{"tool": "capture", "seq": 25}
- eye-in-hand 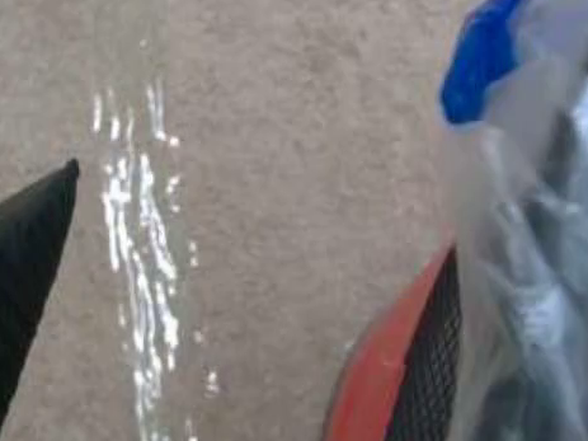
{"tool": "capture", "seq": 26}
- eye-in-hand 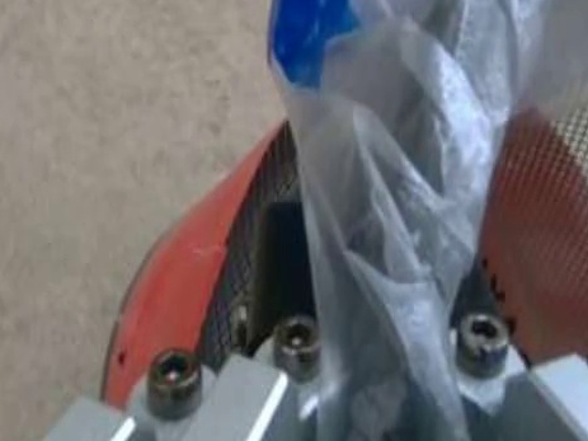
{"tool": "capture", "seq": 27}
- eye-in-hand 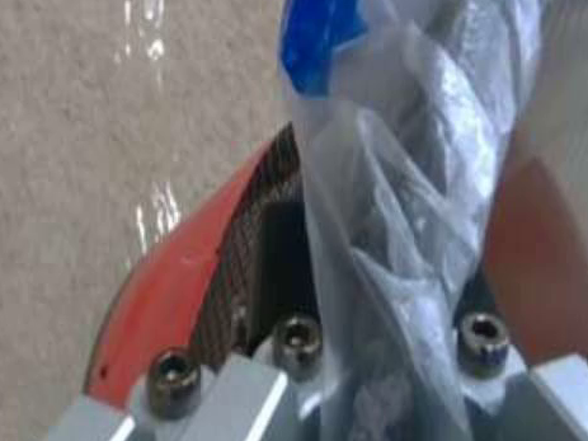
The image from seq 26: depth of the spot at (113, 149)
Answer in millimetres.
The camera is 409 mm from the spot at (113, 149).

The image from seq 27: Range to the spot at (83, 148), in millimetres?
Depth: 425 mm.

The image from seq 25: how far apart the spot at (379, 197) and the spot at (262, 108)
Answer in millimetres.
Straight line: 74 mm.

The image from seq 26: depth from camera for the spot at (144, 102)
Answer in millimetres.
Close to 423 mm.

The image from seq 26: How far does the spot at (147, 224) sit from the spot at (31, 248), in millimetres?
The distance is about 72 mm.

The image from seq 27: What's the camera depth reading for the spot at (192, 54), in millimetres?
Looks like 479 mm.

